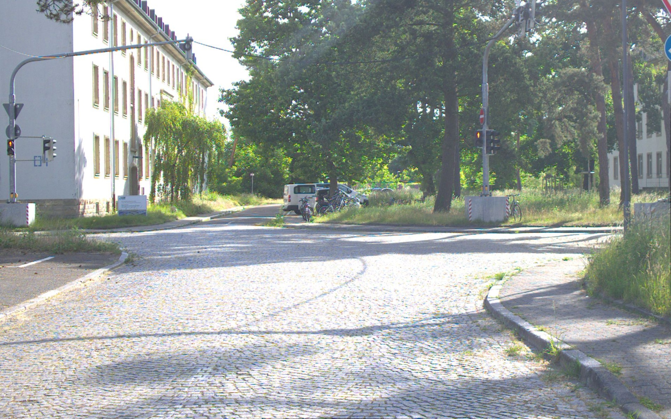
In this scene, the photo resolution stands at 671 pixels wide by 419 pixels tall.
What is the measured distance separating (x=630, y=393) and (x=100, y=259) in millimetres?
17517

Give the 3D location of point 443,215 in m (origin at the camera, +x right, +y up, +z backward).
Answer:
(4.18, -0.40, -45.42)

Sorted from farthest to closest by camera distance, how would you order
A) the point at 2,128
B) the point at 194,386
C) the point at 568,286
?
the point at 2,128 → the point at 568,286 → the point at 194,386

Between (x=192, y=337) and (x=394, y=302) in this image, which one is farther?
(x=394, y=302)

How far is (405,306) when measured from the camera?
1539 centimetres

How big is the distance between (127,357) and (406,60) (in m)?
37.9

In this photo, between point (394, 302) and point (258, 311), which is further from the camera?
point (394, 302)

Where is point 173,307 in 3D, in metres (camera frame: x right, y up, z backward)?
(-2.04, -1.30, -15.25)

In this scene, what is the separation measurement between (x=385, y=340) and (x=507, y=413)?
375 cm

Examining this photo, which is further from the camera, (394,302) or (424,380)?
(394,302)

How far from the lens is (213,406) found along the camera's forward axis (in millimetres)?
8255

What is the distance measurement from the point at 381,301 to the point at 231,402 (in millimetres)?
7597

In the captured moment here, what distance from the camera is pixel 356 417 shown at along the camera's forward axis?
25.7ft

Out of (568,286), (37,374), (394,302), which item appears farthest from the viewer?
(568,286)

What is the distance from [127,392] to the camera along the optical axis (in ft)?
29.2

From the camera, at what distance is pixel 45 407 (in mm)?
8330

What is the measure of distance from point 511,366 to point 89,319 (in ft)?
18.5

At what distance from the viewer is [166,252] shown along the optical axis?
28.0 m

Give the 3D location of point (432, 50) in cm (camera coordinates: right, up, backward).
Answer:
(399, 620, -4823)

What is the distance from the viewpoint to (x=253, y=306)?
14979 millimetres

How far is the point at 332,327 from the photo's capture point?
12.9m

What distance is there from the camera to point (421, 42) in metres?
46.8

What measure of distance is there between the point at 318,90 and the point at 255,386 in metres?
53.6
